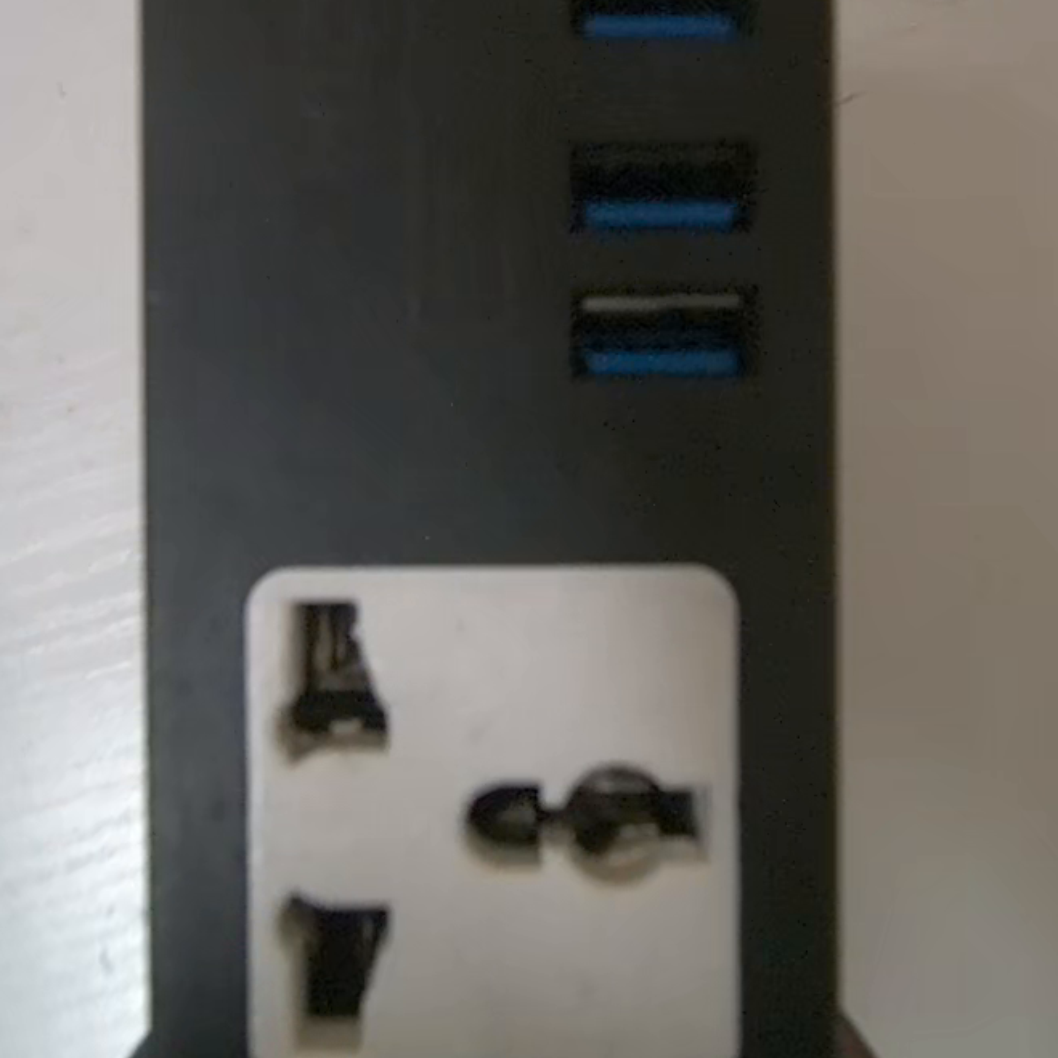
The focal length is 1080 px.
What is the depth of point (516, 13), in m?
0.076
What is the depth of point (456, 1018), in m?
0.072
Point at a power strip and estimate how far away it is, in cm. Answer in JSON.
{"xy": [492, 553], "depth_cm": 7.4}
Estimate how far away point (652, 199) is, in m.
0.078
